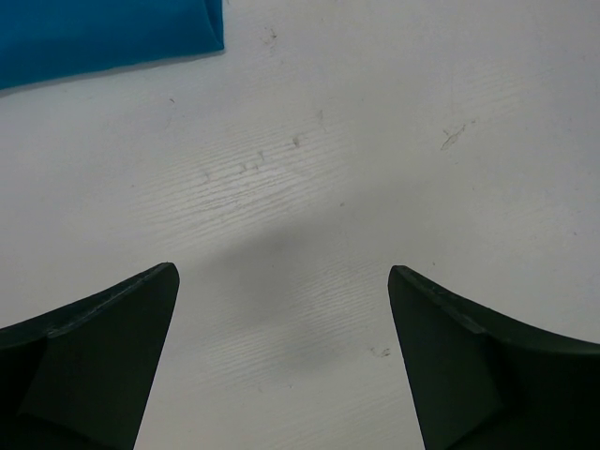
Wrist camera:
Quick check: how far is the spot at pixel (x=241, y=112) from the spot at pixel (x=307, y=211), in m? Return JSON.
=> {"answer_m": 0.094}
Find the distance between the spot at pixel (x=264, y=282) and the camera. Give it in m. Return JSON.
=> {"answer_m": 0.295}
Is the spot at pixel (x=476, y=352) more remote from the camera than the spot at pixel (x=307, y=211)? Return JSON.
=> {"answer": false}
